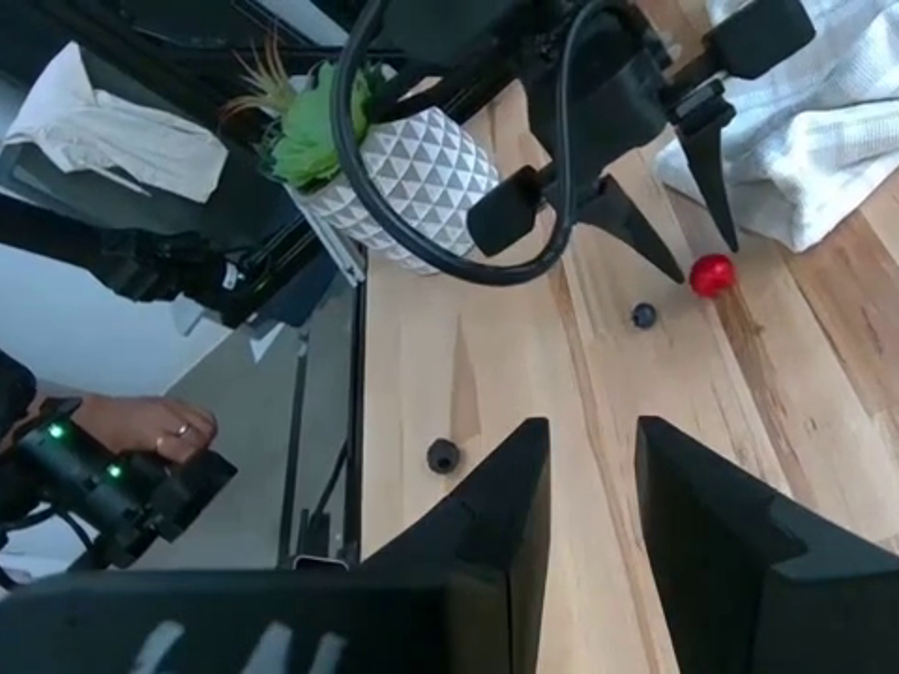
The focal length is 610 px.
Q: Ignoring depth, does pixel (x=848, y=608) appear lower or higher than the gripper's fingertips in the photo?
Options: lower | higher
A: lower
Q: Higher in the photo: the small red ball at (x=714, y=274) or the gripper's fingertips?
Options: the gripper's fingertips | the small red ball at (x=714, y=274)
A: the small red ball at (x=714, y=274)
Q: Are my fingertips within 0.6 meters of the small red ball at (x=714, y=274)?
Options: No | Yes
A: Yes
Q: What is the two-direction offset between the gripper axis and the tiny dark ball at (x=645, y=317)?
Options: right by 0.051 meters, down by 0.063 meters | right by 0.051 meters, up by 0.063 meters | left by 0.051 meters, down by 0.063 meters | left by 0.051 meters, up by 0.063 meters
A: right by 0.051 meters, down by 0.063 meters
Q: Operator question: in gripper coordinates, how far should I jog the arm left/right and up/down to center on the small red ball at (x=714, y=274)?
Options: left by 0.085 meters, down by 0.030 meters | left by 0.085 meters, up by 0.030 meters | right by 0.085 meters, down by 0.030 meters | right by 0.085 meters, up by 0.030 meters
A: right by 0.085 meters, down by 0.030 meters
